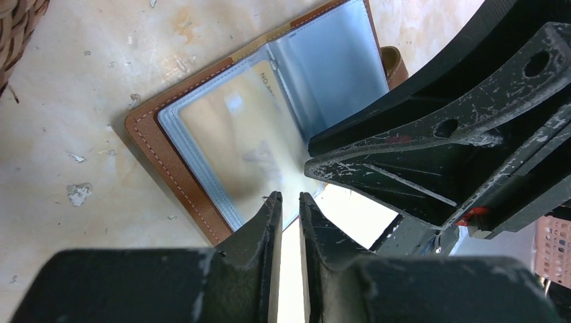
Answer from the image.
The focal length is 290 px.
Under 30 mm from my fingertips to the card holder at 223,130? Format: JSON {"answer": false}
